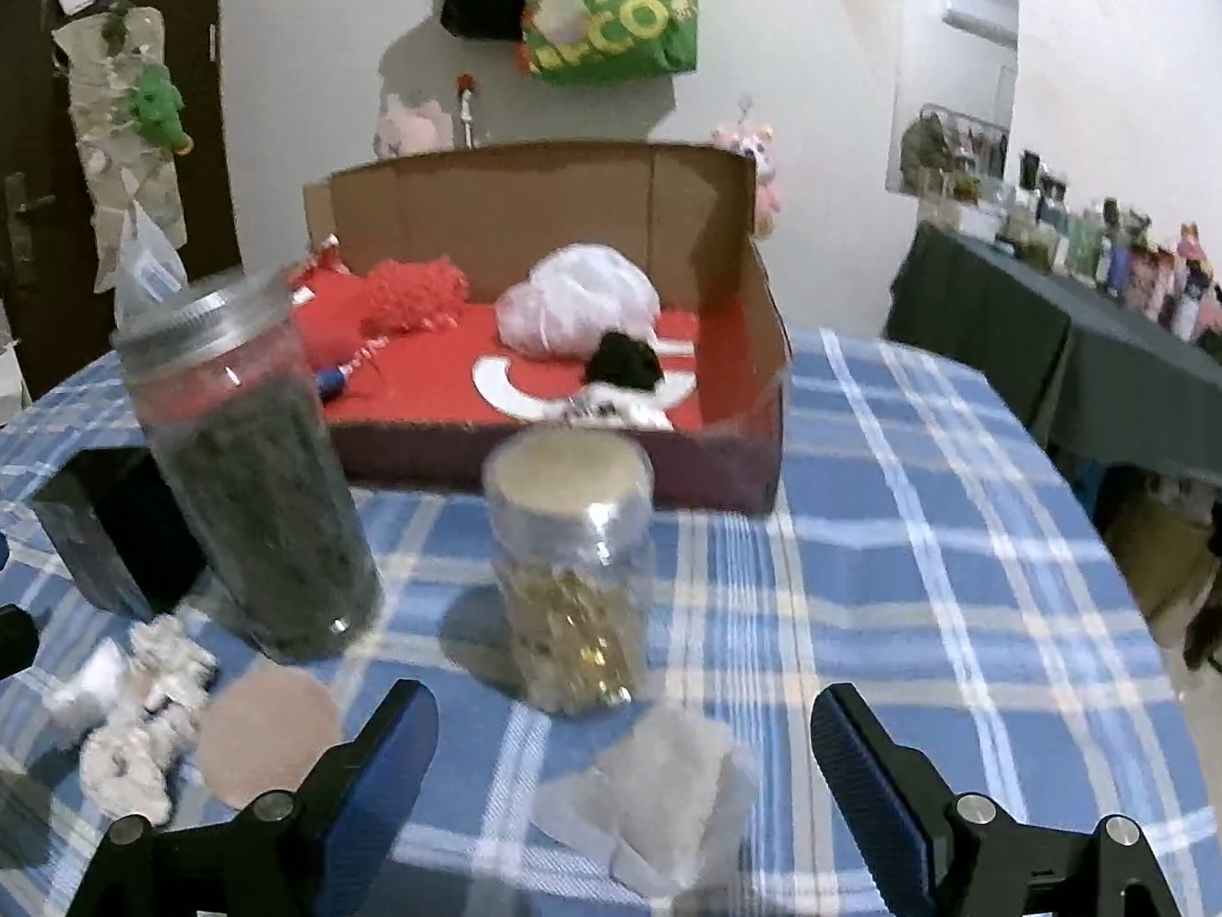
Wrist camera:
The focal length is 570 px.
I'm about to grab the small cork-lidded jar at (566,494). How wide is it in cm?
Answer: 3.9 cm
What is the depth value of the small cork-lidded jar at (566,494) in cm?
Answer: 12.6 cm
